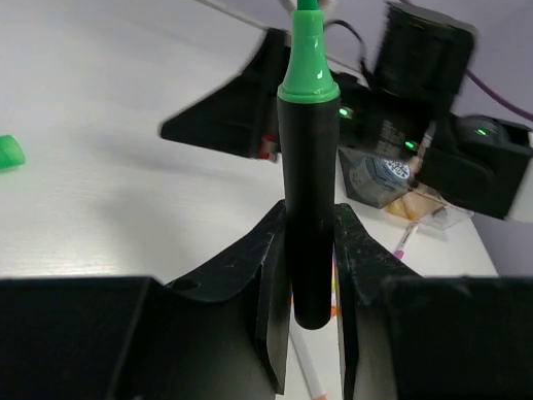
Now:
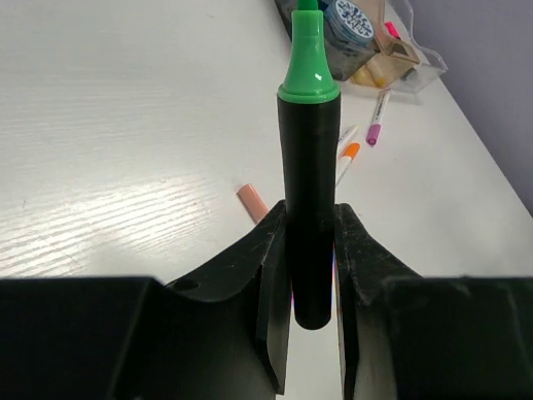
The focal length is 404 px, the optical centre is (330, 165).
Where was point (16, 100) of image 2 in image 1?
[143, 185]
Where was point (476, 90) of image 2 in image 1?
[504, 236]
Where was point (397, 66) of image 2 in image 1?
[428, 204]
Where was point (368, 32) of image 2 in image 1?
[405, 174]
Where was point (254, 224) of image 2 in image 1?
hidden
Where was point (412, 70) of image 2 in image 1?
[441, 209]
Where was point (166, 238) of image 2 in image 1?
hidden
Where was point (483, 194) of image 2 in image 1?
hidden
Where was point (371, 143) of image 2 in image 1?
hidden
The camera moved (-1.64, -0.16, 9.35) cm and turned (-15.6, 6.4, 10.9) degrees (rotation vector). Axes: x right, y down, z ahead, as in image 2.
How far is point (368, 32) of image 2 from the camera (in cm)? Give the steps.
In image 1: (405, 174)
Lens distortion: small
Without the rotation = (405, 174) rotated by (15.6, -6.4, -10.9) degrees = (351, 53)
Parallax in y = 53 - 32 = 21 px
Pixels from centre = 53 - 165 = -112 px
Depth = (focal length · move down - pixels from centre · move ahead) / parallax = (404 · (-0.16) - (-112) · 9.35) / 21 = (-64.64 - (-1047.2)) / 21 = 982.56 / 21 = 46.8 cm
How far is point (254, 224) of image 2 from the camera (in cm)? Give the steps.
In image 1: hidden, so can't triangulate
Depth ≈ 32.6 cm
